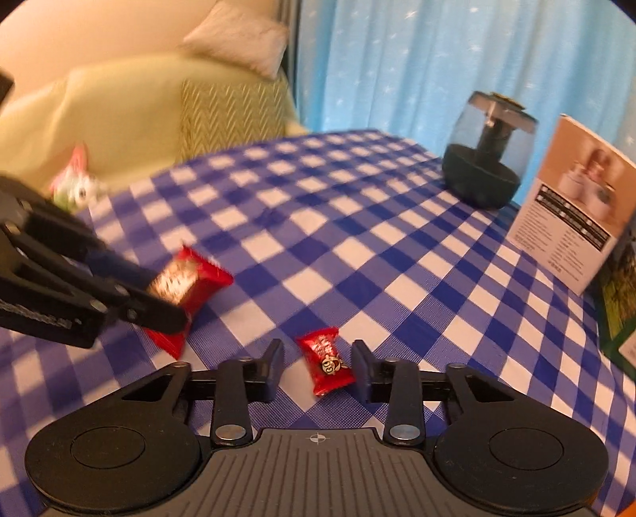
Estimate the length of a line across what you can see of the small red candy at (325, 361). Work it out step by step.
Actual size ≈ 3.5 cm
Edges: (315, 330), (335, 389)
Size in the image = √((335 - 315)² + (389 - 330)²) = 62 px
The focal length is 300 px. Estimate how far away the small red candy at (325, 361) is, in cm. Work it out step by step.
Distance = focal length × actual size / size in the image = 300 × 3.5 / 62 = 16.9 cm
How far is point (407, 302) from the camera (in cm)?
21.7
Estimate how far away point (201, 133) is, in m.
0.92
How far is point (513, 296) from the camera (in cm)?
24.2
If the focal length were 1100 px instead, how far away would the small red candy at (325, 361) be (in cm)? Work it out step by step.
Distance = focal length × actual size / size in the image = 1100 × 3.5 / 62 = 62.1 cm
